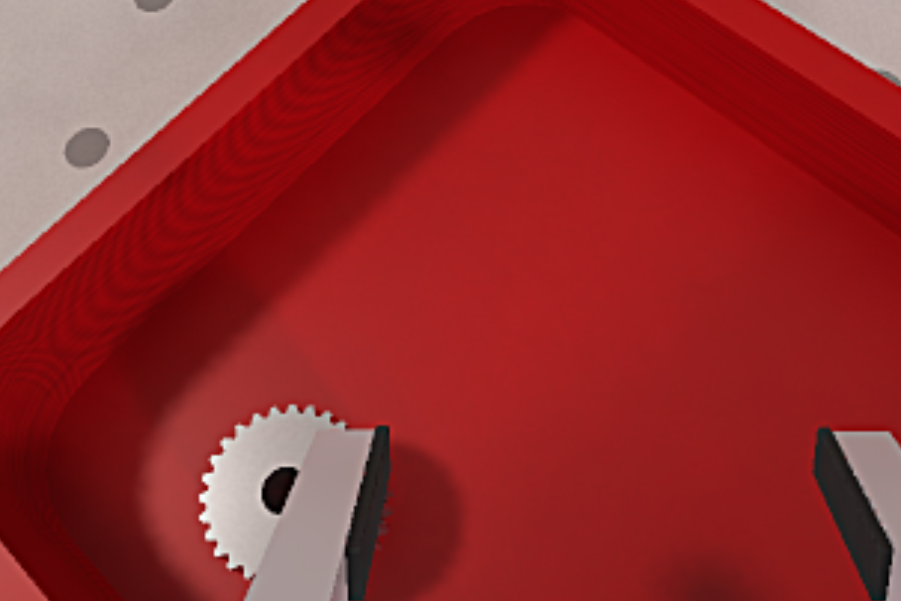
Based on the hand-eye camera, up or down to aim at the tray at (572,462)?
down

How much do the fingers need to go left or right to get in line with the point at (554,480)?
left: 4 mm

Which way is the gear, left or right of the gripper jaws?
left

how far in front of the tool tip is the gear, along the approach
28 mm

By how much should the gripper move forward to bring its tips level with the tray?
40 mm

To aim the TCP right at the gear, is that up or down in the image?
down

In the eye-in-hand camera, how far vertically is the point at (554,480) from the gripper's approach line?
down: 30 mm

